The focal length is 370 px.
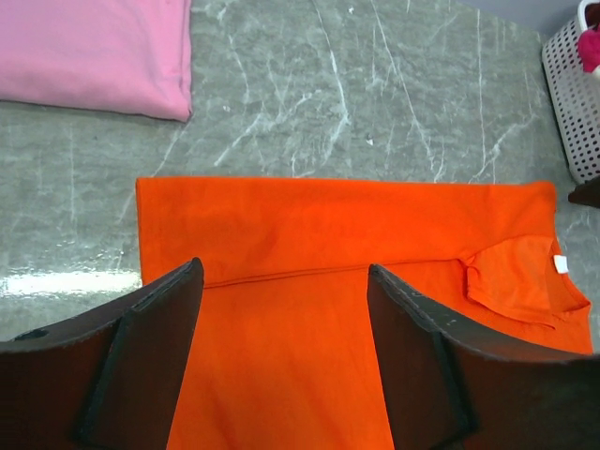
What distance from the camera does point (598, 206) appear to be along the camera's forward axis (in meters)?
0.453

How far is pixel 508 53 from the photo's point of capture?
63.2cm

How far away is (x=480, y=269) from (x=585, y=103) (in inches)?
14.38

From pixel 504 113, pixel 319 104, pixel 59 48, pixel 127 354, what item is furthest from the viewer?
pixel 504 113

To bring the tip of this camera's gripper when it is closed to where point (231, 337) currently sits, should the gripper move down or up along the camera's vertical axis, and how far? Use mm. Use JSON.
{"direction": "down", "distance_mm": 78}

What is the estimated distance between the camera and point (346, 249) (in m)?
0.389

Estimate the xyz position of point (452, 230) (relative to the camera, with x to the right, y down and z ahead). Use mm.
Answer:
(192, 3, 458)

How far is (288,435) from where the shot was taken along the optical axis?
1.045 ft

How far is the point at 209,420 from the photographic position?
0.297 meters

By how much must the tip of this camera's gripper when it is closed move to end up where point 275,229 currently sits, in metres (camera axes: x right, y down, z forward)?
(-0.017, -0.016, 0.211)

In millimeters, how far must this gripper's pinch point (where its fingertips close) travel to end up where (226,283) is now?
190

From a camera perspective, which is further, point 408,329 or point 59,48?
point 59,48

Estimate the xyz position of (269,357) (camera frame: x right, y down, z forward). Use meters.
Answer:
(-0.026, 0.117, 0.329)

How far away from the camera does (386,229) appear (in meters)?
0.418

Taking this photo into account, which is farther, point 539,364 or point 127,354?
point 127,354

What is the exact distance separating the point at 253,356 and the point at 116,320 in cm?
25.4

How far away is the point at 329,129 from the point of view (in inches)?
16.84

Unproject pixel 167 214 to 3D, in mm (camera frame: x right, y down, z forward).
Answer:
(-115, -12, 320)

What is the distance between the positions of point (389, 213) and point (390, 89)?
0.179 m

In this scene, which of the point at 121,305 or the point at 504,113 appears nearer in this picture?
the point at 121,305

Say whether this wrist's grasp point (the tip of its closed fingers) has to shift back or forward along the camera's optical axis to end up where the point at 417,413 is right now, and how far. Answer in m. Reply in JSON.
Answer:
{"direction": "back", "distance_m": 0.063}

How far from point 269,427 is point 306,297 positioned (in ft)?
0.387

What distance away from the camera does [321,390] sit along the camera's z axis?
341 millimetres

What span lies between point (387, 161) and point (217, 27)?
0.248 metres

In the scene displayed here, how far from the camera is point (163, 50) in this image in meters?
0.341

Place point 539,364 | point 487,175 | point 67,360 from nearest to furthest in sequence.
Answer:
point 539,364, point 67,360, point 487,175

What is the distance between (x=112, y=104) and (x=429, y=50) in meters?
0.454
